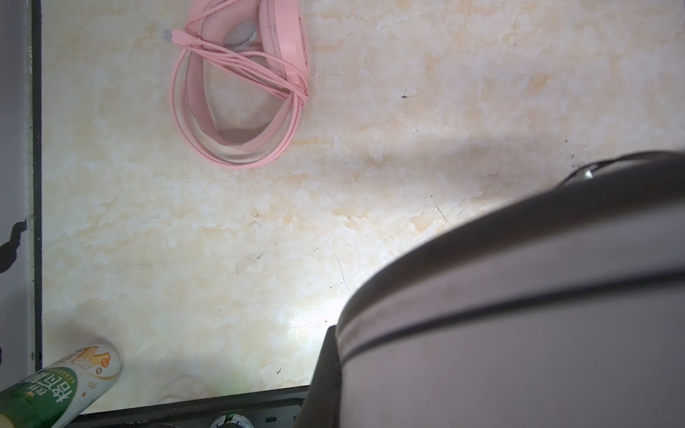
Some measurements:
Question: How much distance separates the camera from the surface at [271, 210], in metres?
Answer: 0.365

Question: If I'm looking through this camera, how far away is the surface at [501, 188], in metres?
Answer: 0.403

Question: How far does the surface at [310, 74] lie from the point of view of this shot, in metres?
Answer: 0.381

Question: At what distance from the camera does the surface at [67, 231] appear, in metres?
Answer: 0.335

